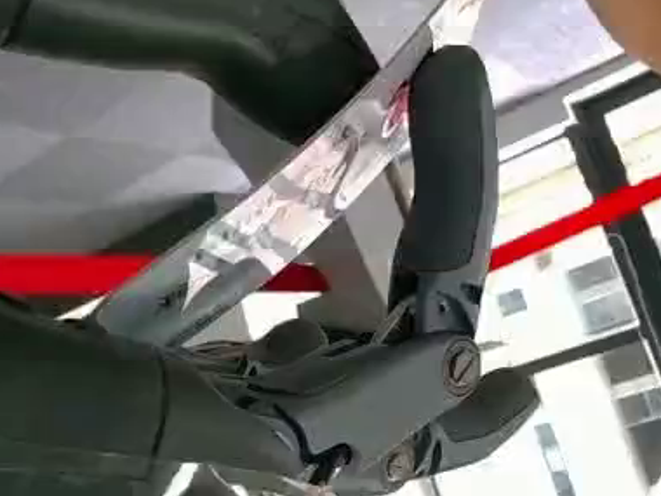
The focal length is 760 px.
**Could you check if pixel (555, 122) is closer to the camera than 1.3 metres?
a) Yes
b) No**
b)

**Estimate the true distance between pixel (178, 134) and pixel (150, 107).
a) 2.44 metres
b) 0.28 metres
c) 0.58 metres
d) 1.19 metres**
b)

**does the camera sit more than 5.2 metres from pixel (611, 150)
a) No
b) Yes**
a)

